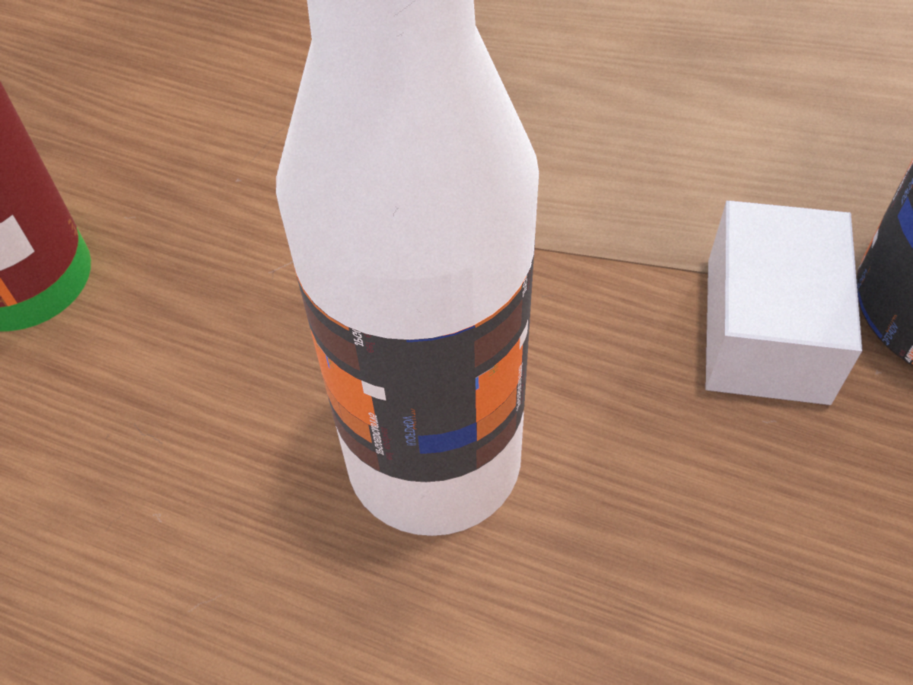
Prompt: Point [736, 390] vs point [512, 288]: is the first one nearer the camera?
Response: No

Prompt: camera to the block at [782, 303] distance pls
(Unit: metres) Number only.
Response: 0.327

Prompt: Tell me how far into the scene point [265, 159] sits, measured from the camera. (Unit: metres) Number only.
Response: 0.421

Prompt: Depth reading at point [548, 532]? (Unit: metres) Number only.
Response: 0.324

